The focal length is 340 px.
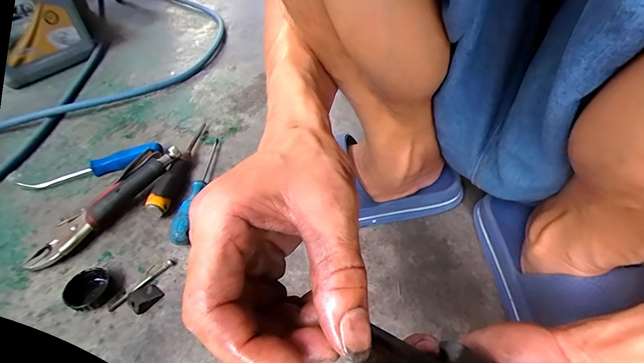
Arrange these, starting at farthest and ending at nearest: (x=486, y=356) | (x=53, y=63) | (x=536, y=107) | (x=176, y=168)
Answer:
(x=53, y=63) > (x=176, y=168) > (x=536, y=107) > (x=486, y=356)

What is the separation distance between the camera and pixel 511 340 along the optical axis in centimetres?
18.7

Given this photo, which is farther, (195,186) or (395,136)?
(195,186)

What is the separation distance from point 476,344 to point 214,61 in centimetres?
76.6

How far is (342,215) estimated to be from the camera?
0.15 m

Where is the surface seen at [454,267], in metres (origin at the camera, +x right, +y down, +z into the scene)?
(0.148, 0.096, 0.386)

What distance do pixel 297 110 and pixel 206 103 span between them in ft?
1.60

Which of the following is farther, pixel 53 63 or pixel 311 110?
pixel 53 63

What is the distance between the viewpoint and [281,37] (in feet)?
0.86

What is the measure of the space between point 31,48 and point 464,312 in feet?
2.91

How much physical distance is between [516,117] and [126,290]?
412 mm

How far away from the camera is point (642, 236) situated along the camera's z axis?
0.20 metres

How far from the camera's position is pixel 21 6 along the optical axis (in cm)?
63.3

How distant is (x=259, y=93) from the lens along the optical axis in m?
0.66

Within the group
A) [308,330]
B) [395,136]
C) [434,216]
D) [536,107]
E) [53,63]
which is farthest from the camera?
[53,63]

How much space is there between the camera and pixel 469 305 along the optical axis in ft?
1.17

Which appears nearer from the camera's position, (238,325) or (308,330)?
(238,325)

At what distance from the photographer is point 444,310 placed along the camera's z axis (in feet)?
1.16

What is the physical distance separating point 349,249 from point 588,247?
0.21 m

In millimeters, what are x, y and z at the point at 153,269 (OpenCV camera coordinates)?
(-194, 102, 397)

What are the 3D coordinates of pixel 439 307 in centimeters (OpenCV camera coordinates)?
(12.2, 13.0, 35.6)

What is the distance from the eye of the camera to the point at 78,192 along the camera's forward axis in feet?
1.62

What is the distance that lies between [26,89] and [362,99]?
2.428 ft
